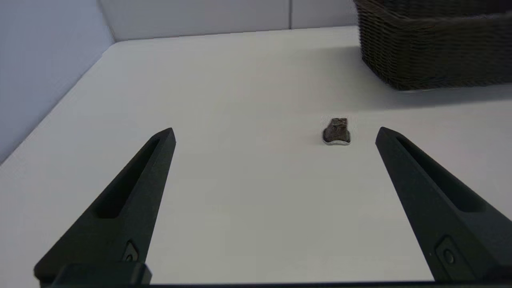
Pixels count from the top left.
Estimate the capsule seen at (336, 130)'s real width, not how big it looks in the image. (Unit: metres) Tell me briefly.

The capsule seen at (336, 130): about 0.031 meters.

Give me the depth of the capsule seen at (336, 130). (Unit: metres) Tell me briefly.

Looks like 0.308 meters.

